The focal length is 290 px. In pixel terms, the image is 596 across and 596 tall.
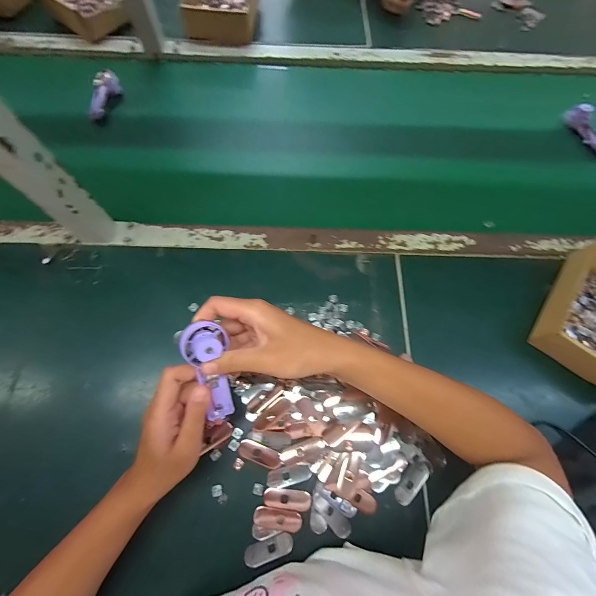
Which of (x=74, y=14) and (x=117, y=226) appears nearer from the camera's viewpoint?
(x=117, y=226)

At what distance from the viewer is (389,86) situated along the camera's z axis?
68.7cm

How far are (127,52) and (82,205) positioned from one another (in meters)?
0.449

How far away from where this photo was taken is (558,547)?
0.195m

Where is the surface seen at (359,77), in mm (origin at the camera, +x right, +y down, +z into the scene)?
(142, -507, 669)

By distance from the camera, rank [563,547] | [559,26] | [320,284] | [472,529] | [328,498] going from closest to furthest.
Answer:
[563,547] < [472,529] < [328,498] < [320,284] < [559,26]

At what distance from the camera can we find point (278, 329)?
0.814ft

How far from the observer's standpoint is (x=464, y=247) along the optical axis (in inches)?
17.29

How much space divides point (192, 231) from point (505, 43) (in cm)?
86.5

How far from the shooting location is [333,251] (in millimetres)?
434

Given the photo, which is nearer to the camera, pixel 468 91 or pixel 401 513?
pixel 401 513

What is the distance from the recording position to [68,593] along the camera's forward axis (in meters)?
0.248

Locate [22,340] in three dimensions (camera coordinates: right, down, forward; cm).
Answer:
(-37.1, 5.7, 39.2)

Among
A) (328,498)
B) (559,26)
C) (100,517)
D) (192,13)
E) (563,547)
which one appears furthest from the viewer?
(559,26)

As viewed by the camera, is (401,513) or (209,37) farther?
(209,37)

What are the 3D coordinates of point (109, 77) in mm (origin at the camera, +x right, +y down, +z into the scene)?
(-345, -403, 532)

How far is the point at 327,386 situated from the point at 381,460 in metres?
0.098

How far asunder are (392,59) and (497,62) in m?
0.216

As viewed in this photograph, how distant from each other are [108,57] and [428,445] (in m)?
0.885

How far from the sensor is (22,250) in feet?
1.353

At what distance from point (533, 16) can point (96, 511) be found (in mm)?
1193

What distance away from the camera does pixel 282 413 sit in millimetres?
345

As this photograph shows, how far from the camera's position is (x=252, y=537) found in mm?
306
